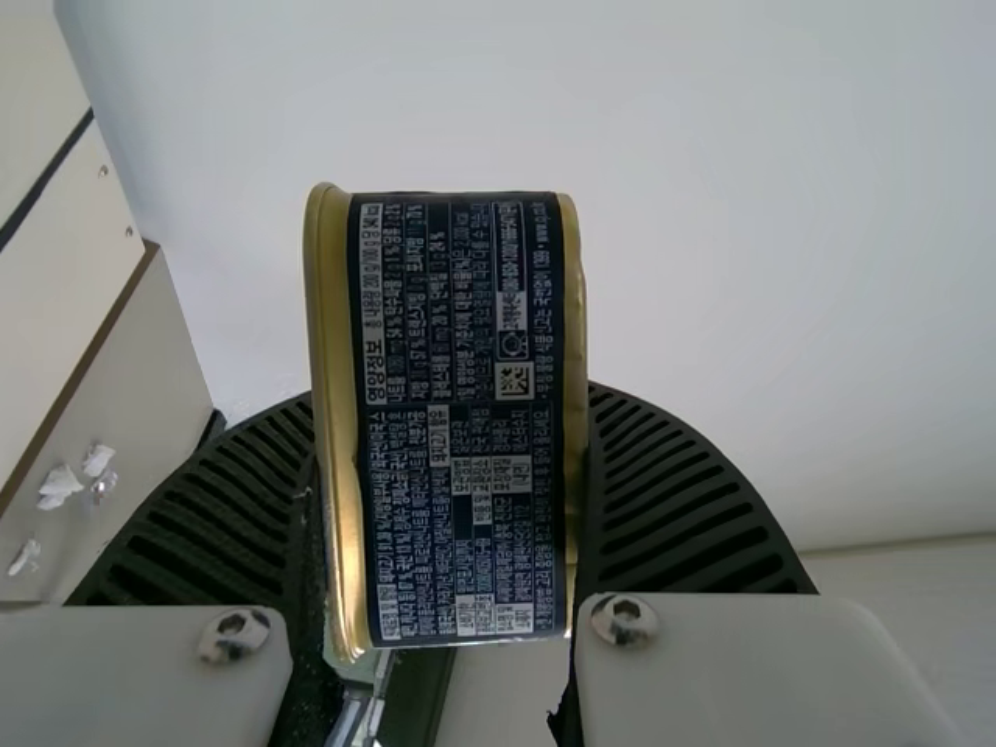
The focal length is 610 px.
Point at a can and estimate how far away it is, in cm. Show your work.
Pixel: (444, 299)
Endpoints: (438, 193), (469, 641)
Apparent size = sqrt((469 - 438)^2 + (641 - 193)^2) = 449 px
Actual size ≈ 8.0 cm
Depth = focal length * actual size / apparent size = 610 * 8.0 / 449 = 10.9 cm
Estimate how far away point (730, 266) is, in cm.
76.9
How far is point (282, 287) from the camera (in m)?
0.994
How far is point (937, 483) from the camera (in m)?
1.232
